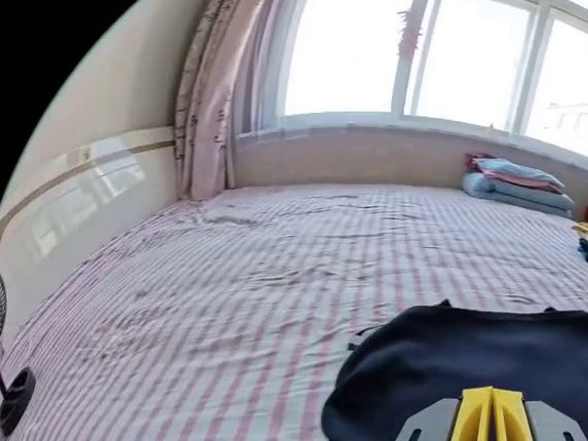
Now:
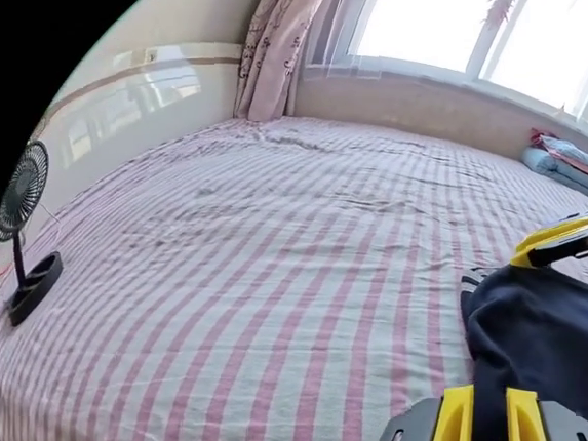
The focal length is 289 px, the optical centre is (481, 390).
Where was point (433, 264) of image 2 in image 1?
[327, 334]
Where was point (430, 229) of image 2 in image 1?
[333, 292]
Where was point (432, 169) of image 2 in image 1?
[357, 221]
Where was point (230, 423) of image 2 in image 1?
out of view
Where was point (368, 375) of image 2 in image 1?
out of view
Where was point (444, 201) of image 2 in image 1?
[360, 255]
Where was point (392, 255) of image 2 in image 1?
[286, 335]
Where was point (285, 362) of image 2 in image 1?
out of view
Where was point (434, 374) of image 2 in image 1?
out of view
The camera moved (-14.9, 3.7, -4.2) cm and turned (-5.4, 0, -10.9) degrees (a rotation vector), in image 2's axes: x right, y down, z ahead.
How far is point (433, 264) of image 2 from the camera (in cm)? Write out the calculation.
Match in image 1: (327, 334)
Lens distortion: too large to triangulate
Depth by eye ≈ 46.5 cm
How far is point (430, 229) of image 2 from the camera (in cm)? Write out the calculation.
Match in image 1: (333, 292)
Lens distortion: too large to triangulate
Depth by eye ≈ 55.4 cm
